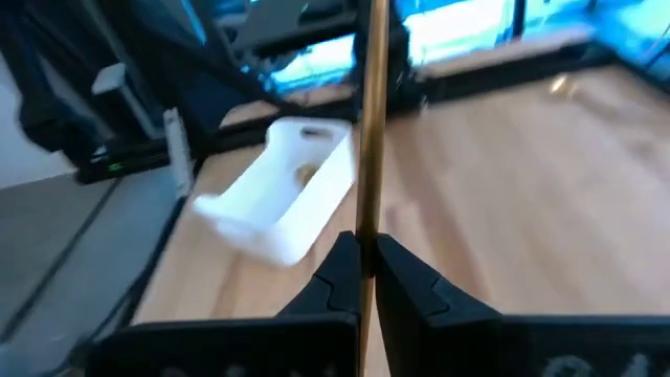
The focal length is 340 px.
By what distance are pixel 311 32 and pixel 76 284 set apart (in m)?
1.71

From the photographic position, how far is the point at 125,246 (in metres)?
1.80

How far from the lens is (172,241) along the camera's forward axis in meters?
0.50

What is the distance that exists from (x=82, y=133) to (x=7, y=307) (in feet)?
5.66

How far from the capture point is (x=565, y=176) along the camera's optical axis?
1.344 feet

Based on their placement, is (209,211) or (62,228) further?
(62,228)

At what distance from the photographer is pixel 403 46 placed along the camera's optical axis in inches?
21.02

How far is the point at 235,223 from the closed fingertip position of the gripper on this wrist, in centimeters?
30.4

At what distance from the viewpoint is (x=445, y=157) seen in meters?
0.49

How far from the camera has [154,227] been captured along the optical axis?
1.743ft

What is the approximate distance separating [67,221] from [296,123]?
2326mm

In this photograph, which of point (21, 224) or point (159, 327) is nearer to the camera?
point (159, 327)

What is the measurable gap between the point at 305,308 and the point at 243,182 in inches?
16.86

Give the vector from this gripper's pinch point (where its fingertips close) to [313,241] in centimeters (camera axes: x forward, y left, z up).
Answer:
(31.9, 4.6, -4.8)

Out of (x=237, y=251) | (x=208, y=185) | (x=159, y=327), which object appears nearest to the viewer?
(x=159, y=327)

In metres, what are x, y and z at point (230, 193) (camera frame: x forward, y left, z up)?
(0.452, 0.148, -0.006)

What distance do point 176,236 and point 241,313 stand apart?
0.643 ft

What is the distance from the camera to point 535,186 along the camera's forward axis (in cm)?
41.0

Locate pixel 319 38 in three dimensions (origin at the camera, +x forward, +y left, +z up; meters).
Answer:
(0.914, 0.059, 0.405)

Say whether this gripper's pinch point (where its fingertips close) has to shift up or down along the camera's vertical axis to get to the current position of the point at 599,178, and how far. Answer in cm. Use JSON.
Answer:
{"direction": "up", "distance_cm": 3.0}

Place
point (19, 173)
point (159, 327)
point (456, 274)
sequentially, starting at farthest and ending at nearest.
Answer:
point (19, 173) → point (456, 274) → point (159, 327)

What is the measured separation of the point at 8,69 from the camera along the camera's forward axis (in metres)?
0.55

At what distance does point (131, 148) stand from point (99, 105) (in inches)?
91.28

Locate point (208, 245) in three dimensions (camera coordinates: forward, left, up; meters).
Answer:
(0.472, 0.185, -0.080)

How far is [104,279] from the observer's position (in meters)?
1.66

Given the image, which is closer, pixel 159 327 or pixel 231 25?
pixel 159 327

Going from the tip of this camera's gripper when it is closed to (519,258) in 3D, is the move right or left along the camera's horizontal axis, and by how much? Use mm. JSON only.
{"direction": "right", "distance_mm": 172}
